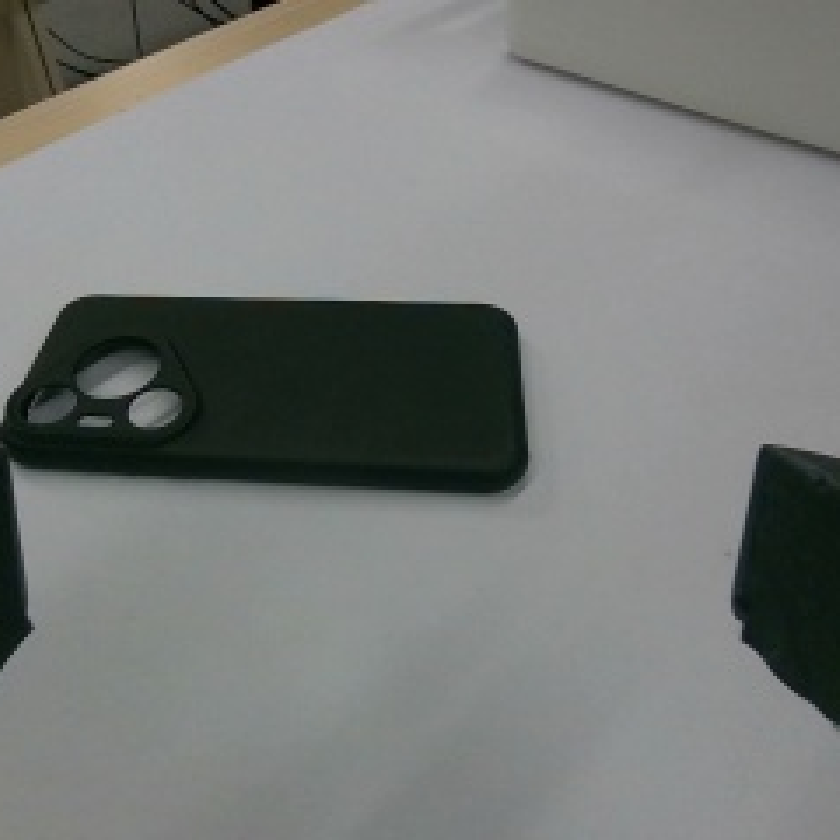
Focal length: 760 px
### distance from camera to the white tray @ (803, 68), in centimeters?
31.8 centimeters

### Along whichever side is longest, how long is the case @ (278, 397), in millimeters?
162 millimeters

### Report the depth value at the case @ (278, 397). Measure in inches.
9.5 inches

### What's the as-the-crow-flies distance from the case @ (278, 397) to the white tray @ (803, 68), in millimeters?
271 millimeters

